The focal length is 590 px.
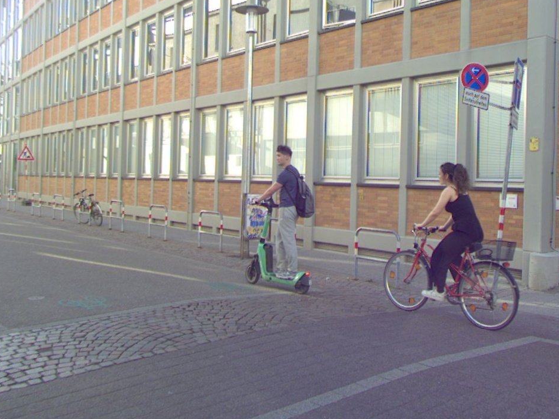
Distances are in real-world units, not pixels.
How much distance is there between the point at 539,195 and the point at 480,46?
103 inches

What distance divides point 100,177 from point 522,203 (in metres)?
17.0

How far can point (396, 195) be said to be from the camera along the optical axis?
11319 mm

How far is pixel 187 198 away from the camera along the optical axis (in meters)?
17.3

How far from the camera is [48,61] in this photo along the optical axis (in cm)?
2799

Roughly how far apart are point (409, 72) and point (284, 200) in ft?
14.7

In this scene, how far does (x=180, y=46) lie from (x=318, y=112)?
22.5 ft

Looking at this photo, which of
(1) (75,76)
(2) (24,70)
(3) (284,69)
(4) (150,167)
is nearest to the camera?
(3) (284,69)

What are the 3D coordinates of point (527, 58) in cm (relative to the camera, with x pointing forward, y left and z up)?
(790, -334, 196)

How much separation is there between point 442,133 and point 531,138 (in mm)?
1793

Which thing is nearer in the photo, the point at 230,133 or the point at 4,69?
the point at 230,133

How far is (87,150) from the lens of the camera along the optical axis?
2387 cm

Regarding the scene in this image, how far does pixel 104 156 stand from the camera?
22834 millimetres

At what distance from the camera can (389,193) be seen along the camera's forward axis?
11480mm

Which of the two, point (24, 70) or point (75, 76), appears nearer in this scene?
point (75, 76)

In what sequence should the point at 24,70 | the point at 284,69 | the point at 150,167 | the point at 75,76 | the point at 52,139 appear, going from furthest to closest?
the point at 24,70 → the point at 52,139 → the point at 75,76 → the point at 150,167 → the point at 284,69

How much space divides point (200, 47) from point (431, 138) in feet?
27.5

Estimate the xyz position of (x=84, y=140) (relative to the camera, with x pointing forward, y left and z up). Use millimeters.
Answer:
(23843, 7977, 2692)

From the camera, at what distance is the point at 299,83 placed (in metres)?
13.3

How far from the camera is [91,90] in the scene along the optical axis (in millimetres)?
23700

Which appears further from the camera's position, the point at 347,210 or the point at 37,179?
the point at 37,179

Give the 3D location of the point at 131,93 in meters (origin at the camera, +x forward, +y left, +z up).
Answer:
(20.32, 5.18, 3.90)

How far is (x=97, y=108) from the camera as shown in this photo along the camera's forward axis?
22.8m
